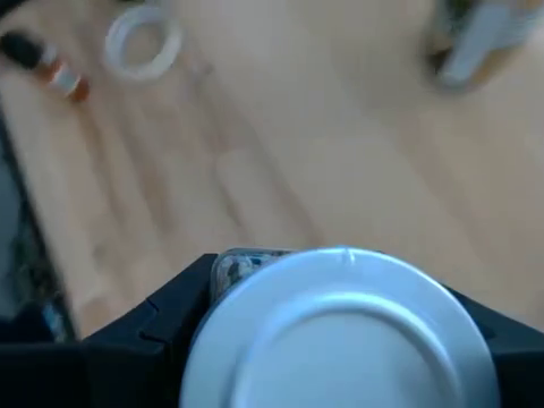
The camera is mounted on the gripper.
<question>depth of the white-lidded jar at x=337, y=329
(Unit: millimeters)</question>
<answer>57</answer>
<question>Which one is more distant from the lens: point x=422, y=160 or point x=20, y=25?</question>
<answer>point x=20, y=25</answer>
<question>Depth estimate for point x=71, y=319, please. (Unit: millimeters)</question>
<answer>436</answer>
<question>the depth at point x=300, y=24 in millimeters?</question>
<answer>444</answer>
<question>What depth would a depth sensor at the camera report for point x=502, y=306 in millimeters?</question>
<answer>226</answer>
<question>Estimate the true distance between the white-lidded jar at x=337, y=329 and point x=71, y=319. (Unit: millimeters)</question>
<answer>471</answer>
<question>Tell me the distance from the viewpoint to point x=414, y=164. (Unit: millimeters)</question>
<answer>253</answer>
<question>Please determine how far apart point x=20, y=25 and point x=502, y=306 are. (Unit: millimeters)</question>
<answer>696</answer>
